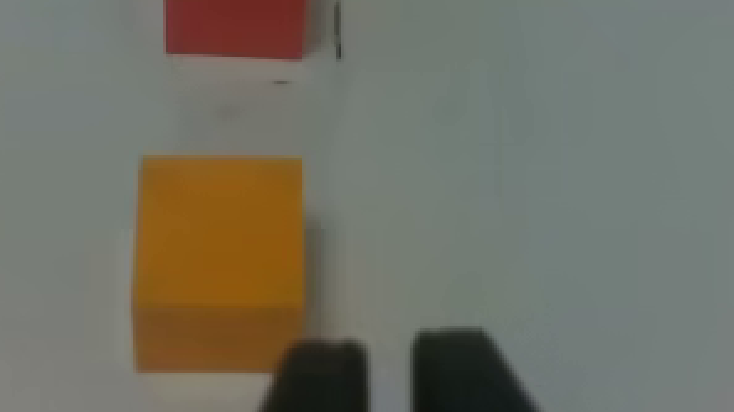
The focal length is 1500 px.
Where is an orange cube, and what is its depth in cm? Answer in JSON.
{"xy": [218, 235], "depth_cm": 35.9}
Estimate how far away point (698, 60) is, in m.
0.450
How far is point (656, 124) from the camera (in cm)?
43.4
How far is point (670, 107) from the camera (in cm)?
43.9
